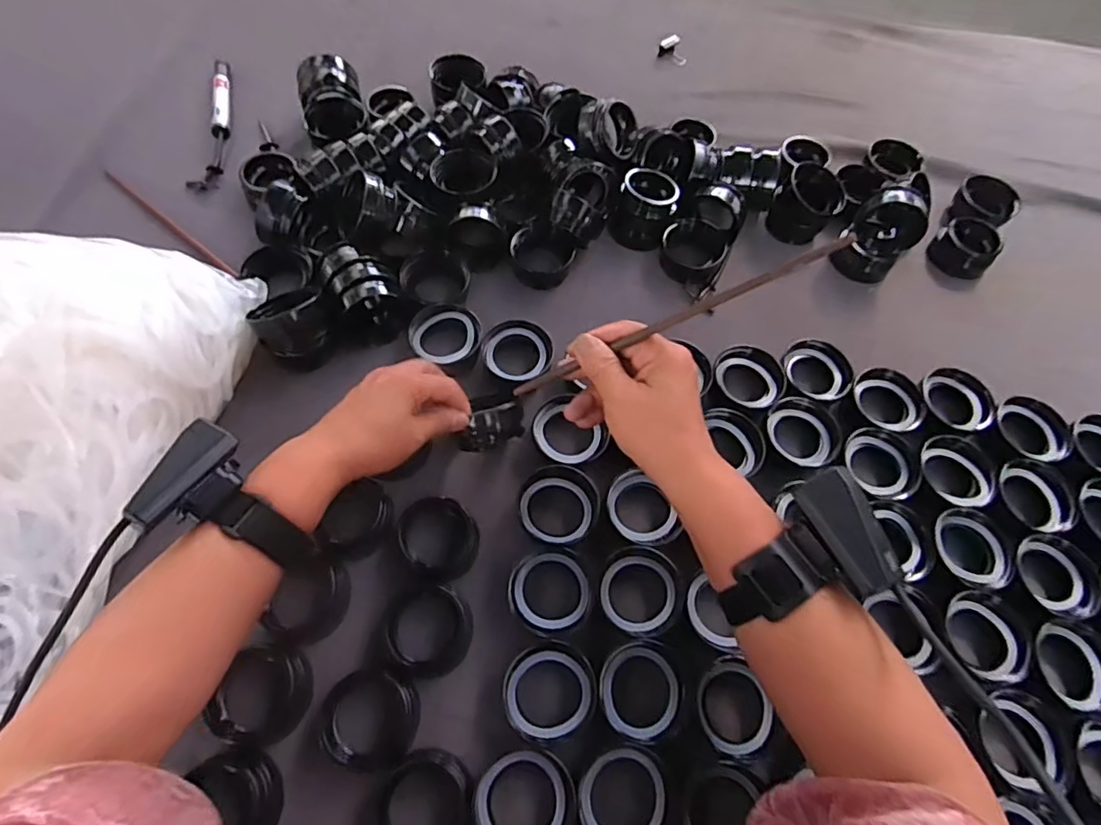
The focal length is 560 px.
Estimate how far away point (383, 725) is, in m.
0.379
